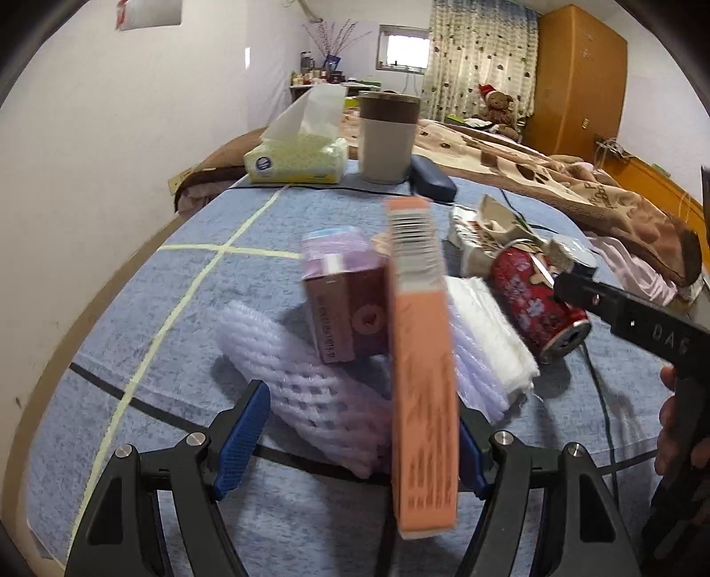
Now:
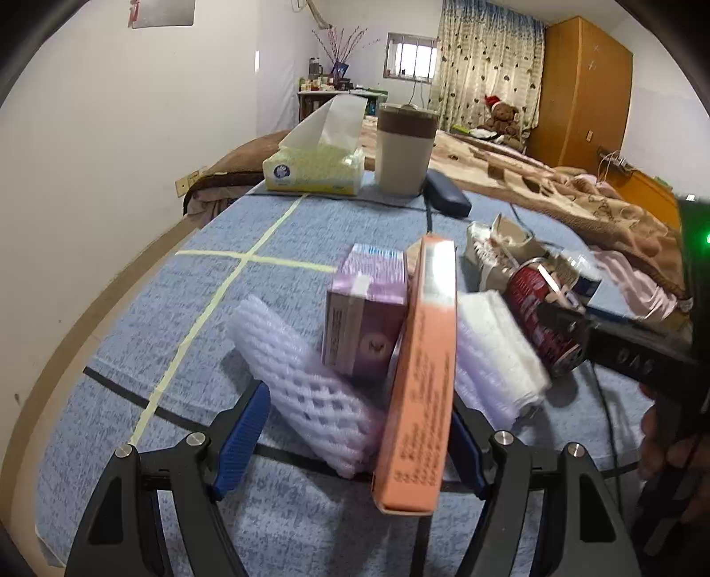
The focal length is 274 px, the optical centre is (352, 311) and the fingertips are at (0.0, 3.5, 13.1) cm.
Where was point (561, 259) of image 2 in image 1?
[554, 245]
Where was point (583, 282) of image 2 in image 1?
[579, 267]
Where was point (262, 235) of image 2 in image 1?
[240, 226]
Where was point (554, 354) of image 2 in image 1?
[542, 339]
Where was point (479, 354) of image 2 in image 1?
[468, 338]
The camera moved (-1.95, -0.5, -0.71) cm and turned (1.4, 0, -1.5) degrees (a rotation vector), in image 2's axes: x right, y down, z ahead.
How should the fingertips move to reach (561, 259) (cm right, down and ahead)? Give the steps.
Same point in image 1: (554, 245)
Lens distortion: too large to triangulate
Estimated depth ~ 18.2 cm
Right of the camera ~ 18.1 cm
Down from the camera ~ -4.5 cm
From the fingertips = (right, down, depth) - fingertips = (18.1, -4.5, 18.2) - (0.0, 3.5, 13.1) = (18.1, -8.0, 5.1) cm
Would the fingertips close on that exact spot? no
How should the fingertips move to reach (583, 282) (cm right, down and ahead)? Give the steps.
Same point in image 1: (579, 267)
Lens distortion: too large to triangulate
Estimated depth ~ 16.1 cm
Right of the camera ~ 18.7 cm
Down from the camera ~ -2.4 cm
From the fingertips = (right, down, depth) - fingertips = (18.7, -2.4, 16.1) - (0.0, 3.5, 13.1) = (18.7, -5.9, 3.0) cm
Would the fingertips close on that exact spot? no
